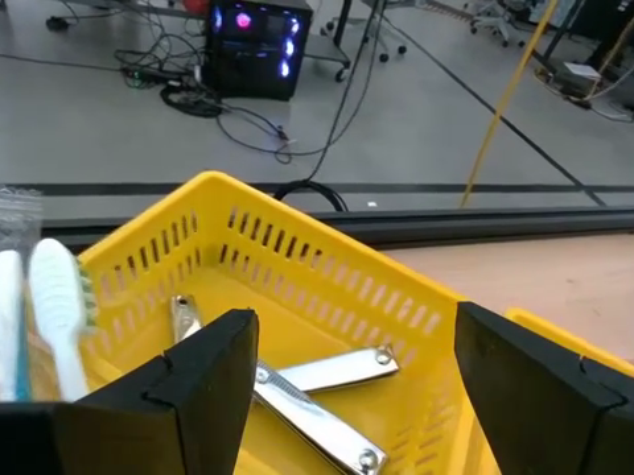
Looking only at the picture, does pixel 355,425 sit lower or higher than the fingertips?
lower
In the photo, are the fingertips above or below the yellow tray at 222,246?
below
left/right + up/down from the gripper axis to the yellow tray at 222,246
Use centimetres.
left 6.0 cm and down 2.6 cm
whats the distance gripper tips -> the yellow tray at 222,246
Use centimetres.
~13.6 cm
